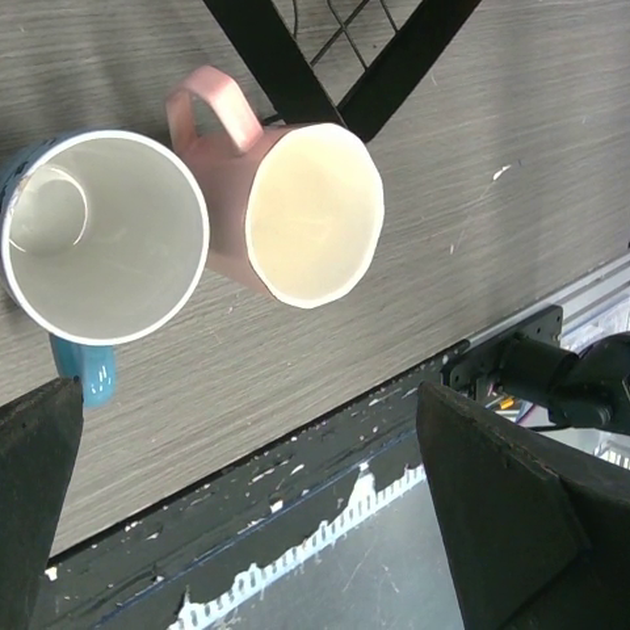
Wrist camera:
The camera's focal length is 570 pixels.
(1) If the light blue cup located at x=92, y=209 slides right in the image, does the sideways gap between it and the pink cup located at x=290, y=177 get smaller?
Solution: Yes.
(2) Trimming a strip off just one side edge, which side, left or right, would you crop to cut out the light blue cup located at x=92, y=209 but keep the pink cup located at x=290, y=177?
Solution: Left.
